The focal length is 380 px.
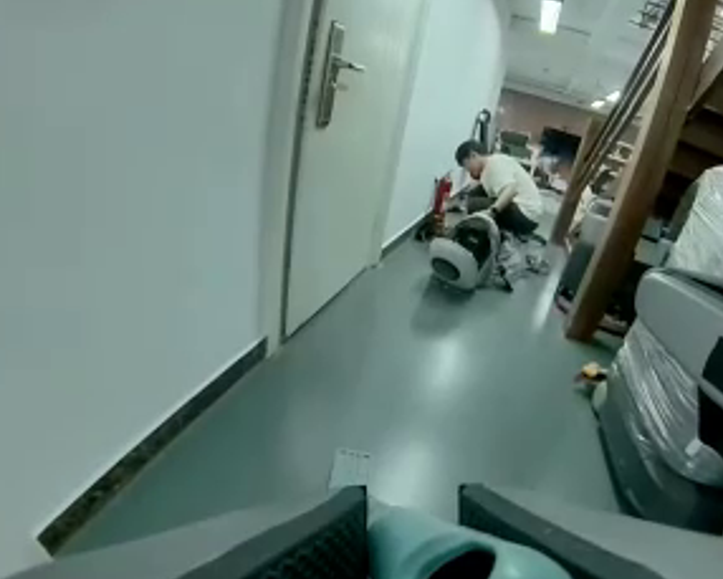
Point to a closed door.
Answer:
[355, 140]

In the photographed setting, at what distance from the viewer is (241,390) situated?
1.33 meters

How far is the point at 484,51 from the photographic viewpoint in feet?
11.62

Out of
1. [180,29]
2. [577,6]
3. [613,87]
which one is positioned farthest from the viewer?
[613,87]

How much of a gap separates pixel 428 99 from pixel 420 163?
49.5cm

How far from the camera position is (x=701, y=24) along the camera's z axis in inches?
46.44

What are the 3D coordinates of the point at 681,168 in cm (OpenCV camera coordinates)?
(176.0, -70.8, 166.4)

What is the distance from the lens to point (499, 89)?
15.094ft

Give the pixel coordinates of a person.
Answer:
[491,178]

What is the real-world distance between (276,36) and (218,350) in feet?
3.13

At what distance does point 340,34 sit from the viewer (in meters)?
1.15

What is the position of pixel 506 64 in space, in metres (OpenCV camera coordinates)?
(1.883, -3.070, 4.524)

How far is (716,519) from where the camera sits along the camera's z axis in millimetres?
772

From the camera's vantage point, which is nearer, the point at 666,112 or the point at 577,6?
the point at 666,112

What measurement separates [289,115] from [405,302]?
127.4cm

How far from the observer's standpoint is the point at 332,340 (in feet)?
5.57

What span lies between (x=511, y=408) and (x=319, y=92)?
1.39 metres

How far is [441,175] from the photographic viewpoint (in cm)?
358.7

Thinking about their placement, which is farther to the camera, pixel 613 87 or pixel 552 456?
pixel 613 87
